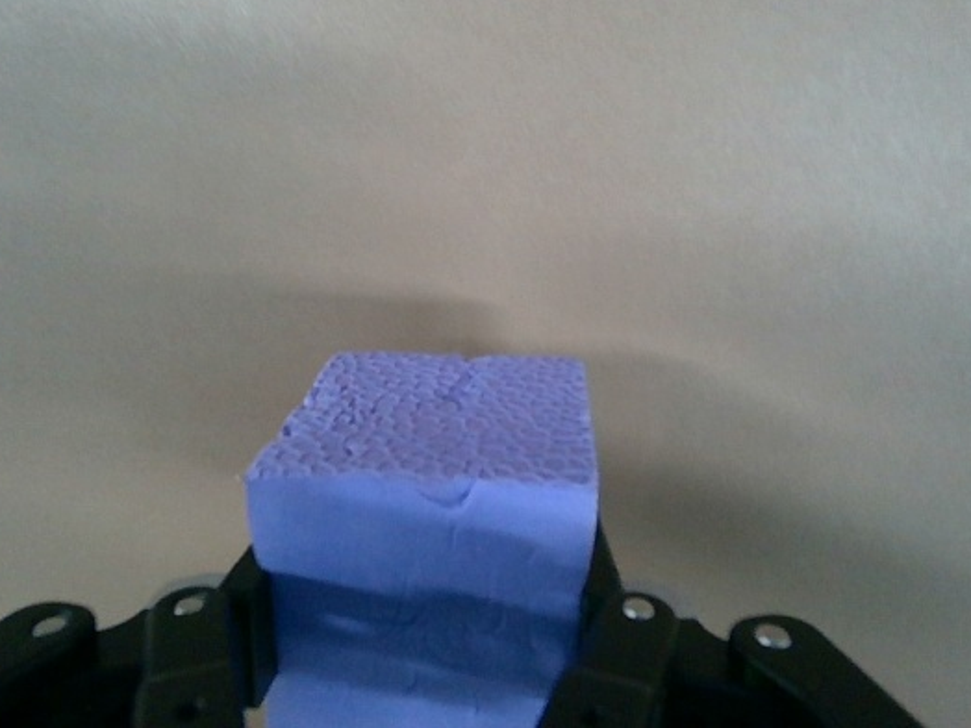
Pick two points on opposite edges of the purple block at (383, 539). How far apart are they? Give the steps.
Physical size ≈ 5.7 cm
Endpoints: (252, 539), (592, 539)
Size in pixels = 592 − 252 = 340 px
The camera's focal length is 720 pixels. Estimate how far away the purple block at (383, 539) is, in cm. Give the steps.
Distance = focal length × physical size / size in pixels = 720 × 5.7 / 340 = 12.1 cm
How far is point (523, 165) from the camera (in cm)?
21.1
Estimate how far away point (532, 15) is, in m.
0.202
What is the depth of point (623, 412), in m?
0.226
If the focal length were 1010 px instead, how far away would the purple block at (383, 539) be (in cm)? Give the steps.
Distance = focal length × physical size / size in pixels = 1010 × 5.7 / 340 = 16.9 cm
